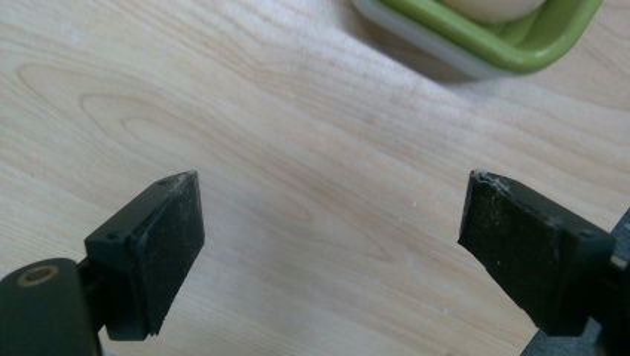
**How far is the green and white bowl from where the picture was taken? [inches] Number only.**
5.0

